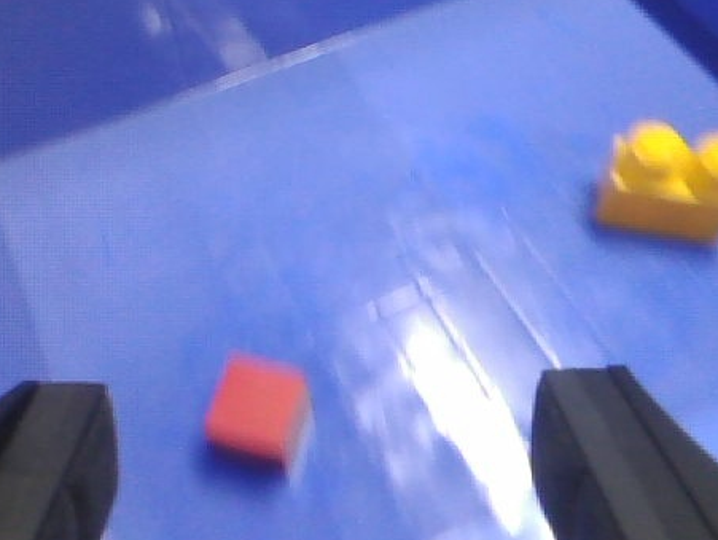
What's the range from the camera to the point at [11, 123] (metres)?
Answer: 0.403 meters.
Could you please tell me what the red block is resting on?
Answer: The red block is resting on a shiny blue surface.
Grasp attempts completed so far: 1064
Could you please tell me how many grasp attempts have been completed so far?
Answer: So far, 1064 grasp attempts have been completed.
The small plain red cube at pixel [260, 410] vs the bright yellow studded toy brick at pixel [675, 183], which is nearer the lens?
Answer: The small plain red cube, I think.
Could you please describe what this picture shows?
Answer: A slightly blurry view shows a red block and a yellow studded toy brick on a shiny blue surface, with dark gripper fingers at the lower left and right edges.
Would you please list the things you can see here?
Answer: Red block, yellow studded brick, blue surface, dark gripper fingers.
